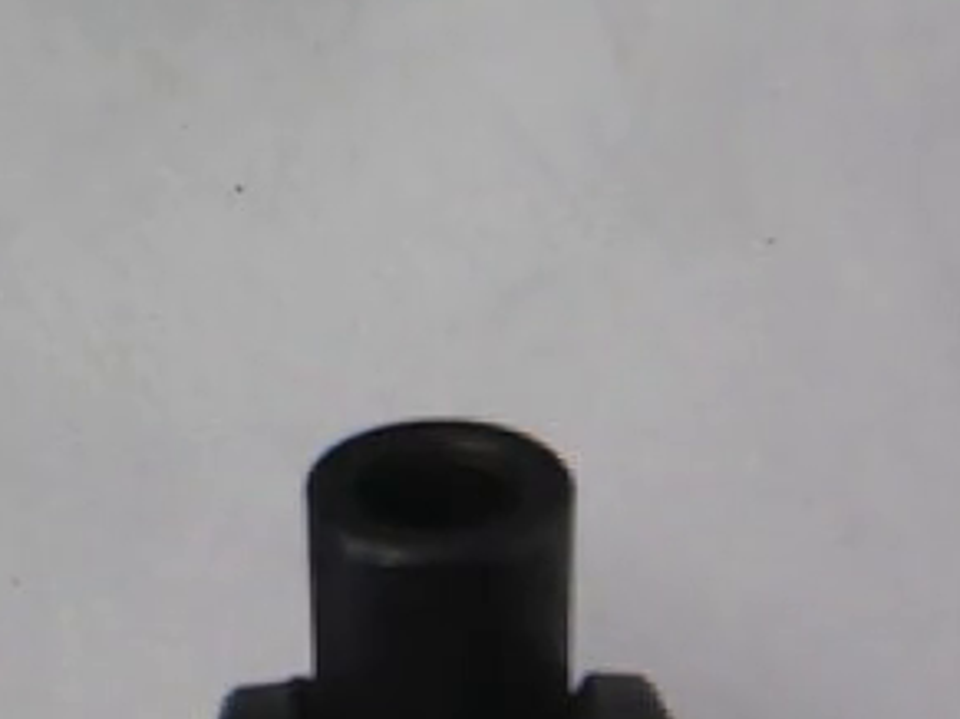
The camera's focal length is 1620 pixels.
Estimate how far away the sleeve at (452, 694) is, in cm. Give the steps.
Physical size ≈ 1.6 cm
Edge pixels: (318, 694), (565, 694)
Apparent size = 565 − 318 = 247 px
Distance = focal length × physical size / apparent size = 1620 × 1.6 / 247 = 10.5 cm
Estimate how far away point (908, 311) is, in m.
0.278
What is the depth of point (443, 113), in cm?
29.6
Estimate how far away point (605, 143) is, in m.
0.289
